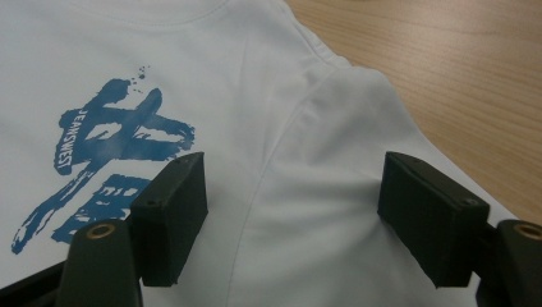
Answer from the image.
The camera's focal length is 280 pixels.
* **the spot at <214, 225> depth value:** 94 millimetres
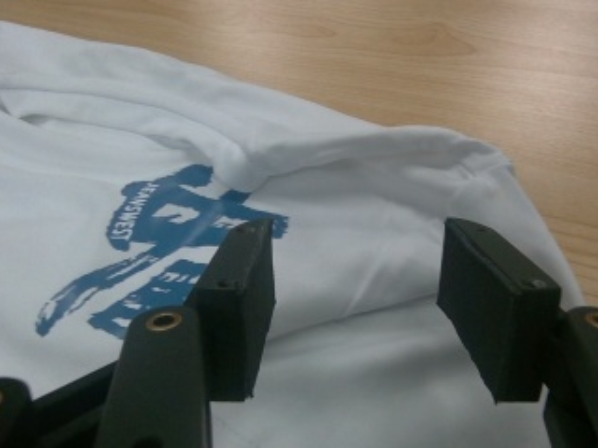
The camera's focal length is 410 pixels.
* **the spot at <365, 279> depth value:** 105 millimetres
